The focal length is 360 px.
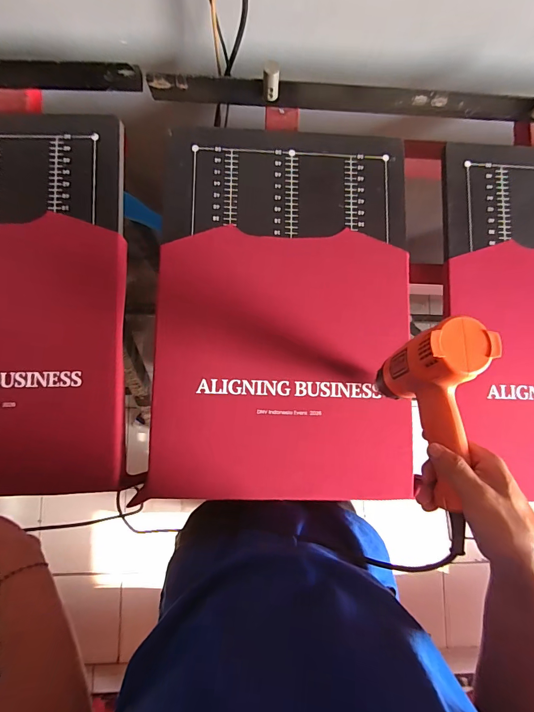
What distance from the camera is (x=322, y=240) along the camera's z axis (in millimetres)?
596

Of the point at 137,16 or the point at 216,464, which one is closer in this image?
the point at 216,464

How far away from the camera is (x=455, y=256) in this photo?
59.6cm

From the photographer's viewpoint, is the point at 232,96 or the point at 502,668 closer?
the point at 502,668

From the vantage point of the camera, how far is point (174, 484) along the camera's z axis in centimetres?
54.0

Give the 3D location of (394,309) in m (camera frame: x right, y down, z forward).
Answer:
(0.208, -0.074, 0.575)

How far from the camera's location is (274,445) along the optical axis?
21.54 inches

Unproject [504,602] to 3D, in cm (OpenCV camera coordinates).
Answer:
(21.8, 22.6, 30.7)

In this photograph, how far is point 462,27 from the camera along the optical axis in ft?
2.110

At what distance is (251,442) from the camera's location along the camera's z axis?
1.795 ft

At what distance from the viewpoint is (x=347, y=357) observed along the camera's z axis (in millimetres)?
588

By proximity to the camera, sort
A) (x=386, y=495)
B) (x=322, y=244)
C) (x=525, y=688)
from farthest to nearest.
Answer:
(x=322, y=244)
(x=386, y=495)
(x=525, y=688)

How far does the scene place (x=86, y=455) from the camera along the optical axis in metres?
0.539

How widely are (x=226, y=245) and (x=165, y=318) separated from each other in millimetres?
155

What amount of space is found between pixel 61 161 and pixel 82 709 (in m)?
0.742

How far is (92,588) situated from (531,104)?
6.170 ft

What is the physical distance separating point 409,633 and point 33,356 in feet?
1.984

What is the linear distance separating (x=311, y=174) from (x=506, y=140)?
1.443 feet

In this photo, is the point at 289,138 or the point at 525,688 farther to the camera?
the point at 289,138

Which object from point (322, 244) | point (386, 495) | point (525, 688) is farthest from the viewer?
point (322, 244)

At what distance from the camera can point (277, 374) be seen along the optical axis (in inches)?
23.32

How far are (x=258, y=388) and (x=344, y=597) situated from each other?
0.301 m

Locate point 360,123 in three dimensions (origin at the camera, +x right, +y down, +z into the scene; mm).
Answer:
(191, -469, 742)
